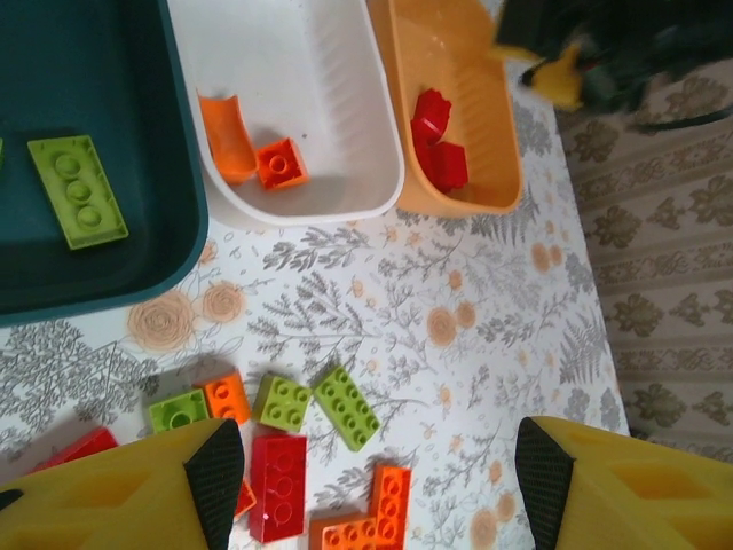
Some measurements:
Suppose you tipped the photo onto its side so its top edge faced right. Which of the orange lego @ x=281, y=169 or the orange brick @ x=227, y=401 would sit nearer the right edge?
the orange lego
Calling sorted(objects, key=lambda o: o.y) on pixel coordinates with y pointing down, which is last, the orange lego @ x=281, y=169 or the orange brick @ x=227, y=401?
the orange brick
